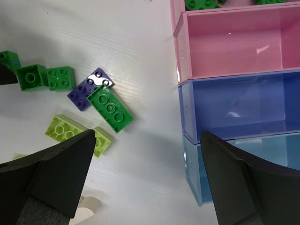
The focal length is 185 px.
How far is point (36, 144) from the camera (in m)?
0.277
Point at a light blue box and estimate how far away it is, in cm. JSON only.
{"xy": [191, 164], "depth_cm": 24.0}
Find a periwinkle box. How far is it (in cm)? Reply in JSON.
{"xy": [187, 105], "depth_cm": 22.5}
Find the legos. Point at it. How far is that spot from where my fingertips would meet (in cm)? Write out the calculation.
Where the fingertips would meet: at (146, 134), depth ≈ 14.9 cm
Legos: at (110, 109), depth ≈ 25.4 cm
Forward = object depth - fingertip depth = 25.4 - 14.9 = 10.5 cm
Right of the fingertips ≈ -5.4 cm
Down from the fingertips ≈ -2.2 cm
Total distance = √(forward² + right² + down²) = √(10.5² + (-5.4)² + (-2.2)²) = 12.0 cm
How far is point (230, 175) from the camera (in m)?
0.090
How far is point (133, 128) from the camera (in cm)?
28.1
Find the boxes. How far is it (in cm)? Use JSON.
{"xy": [184, 46], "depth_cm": 21.5}
